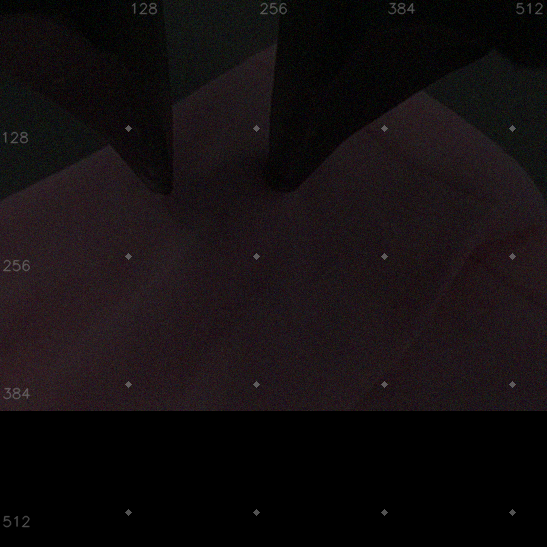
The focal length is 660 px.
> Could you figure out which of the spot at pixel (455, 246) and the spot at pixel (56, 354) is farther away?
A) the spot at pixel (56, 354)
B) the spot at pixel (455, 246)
B
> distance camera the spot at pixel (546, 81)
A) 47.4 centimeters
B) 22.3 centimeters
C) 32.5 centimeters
B
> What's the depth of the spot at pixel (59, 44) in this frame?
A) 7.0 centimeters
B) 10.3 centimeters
A
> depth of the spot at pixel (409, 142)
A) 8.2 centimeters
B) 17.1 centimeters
B
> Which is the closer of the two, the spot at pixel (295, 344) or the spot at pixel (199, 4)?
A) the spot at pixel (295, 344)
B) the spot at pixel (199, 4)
A
